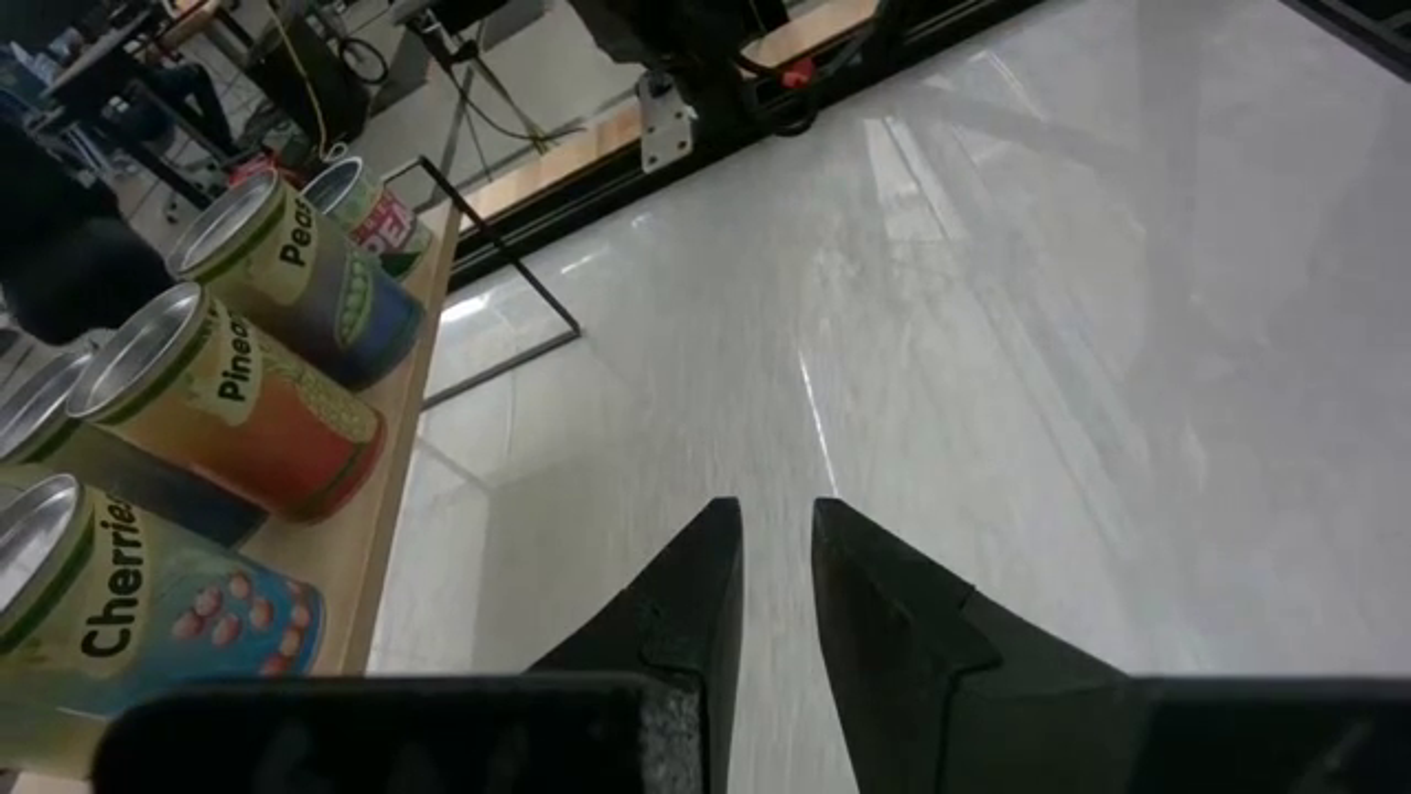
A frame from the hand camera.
Is the small can at (192, 387) skinnier than 0.091 m?
A. No B. Yes
B.
Please state how far the silver-topped can at (349, 197) has to travel left/right, up/down and forward/back, in directions relative to the camera, to get to the small can at (192, 387).
A. 0.001 m left / 0.106 m up / 0.115 m back B. 0.001 m left / 0.106 m down / 0.115 m back
B.
